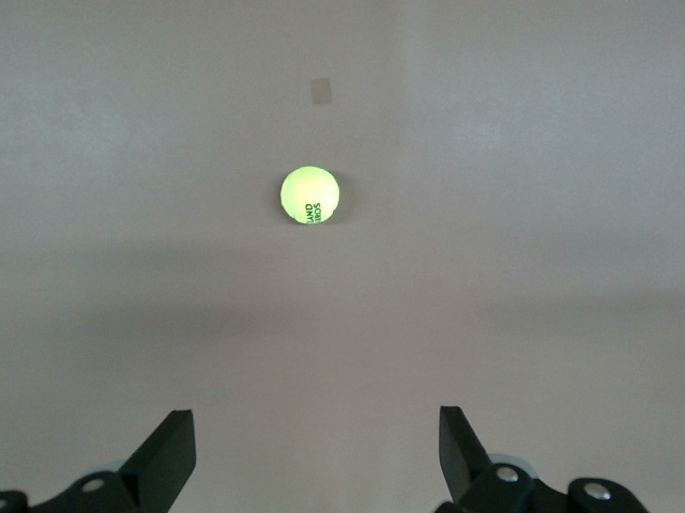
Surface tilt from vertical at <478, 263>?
about 90 degrees
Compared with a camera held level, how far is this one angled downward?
about 79 degrees
